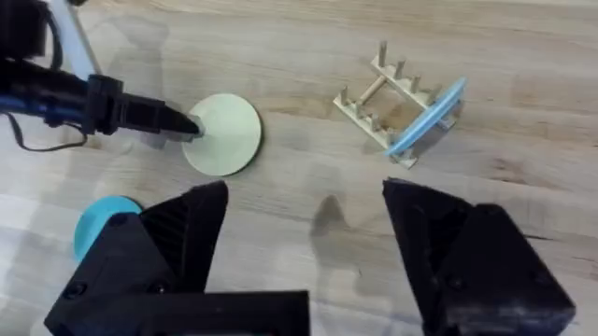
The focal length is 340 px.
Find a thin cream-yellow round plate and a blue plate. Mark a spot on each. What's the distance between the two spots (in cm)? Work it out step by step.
Thin cream-yellow round plate: at (220, 152), depth ≈ 46.8 cm
Blue plate: at (108, 205), depth ≈ 48.2 cm
Gap in the image plane ≈ 17.8 cm
Depth gap = 48.2 − 46.8 = 1.4 cm
Distance = √(gap in the image plane² + depth gap²) = √(17.8² + 1.4²) = 17.9 cm
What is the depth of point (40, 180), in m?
0.516
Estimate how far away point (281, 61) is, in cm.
47.5
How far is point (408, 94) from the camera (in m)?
0.420
